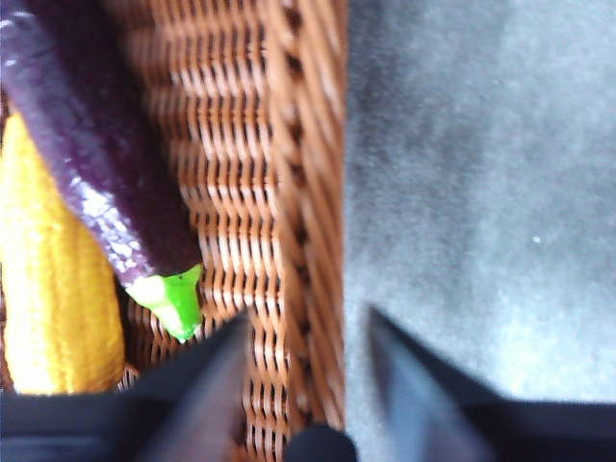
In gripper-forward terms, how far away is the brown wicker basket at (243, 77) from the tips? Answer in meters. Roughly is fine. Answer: 0.04 meters
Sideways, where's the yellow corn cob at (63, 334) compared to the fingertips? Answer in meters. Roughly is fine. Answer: left by 0.10 meters
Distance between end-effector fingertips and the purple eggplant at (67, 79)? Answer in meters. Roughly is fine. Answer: 0.11 meters
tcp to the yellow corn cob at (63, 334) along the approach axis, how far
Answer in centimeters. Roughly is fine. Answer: 3 centimeters
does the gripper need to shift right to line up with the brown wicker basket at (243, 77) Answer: nope
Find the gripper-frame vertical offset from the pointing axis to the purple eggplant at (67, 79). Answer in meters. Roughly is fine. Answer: up by 0.07 meters
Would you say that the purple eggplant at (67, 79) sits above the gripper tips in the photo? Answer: yep
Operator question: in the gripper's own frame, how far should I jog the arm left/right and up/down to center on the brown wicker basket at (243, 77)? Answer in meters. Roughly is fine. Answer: left by 0.02 meters, up by 0.07 meters
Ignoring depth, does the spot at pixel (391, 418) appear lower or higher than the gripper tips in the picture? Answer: lower
